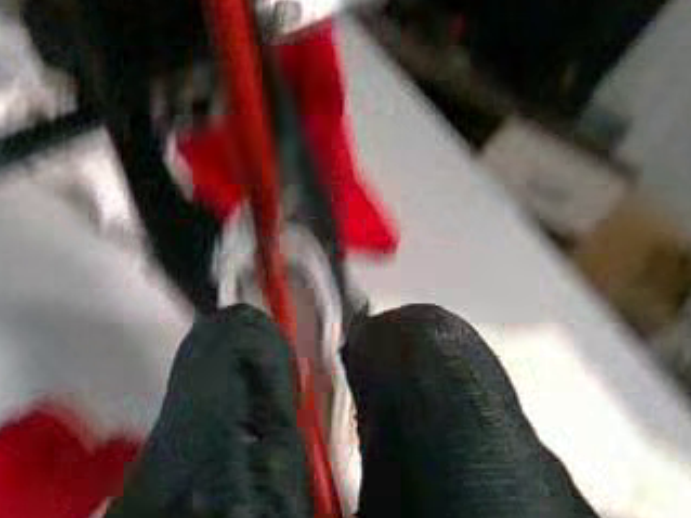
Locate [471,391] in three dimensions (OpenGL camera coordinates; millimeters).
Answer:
(10, -11, -74)

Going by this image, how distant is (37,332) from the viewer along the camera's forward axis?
13.20 inches

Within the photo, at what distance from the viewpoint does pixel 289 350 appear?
0.274 ft

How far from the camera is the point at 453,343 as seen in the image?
81 mm

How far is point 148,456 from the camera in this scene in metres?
0.069

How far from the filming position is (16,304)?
1.120 feet

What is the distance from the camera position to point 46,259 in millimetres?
377

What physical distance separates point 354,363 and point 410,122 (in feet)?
2.843

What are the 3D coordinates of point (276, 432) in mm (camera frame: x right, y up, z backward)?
(-6, -13, -68)

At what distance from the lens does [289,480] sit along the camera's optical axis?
0.211 feet

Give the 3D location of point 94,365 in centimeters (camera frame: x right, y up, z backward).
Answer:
(-10.0, -4.2, -34.1)

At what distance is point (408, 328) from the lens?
3.29 inches

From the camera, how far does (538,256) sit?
2.718 ft
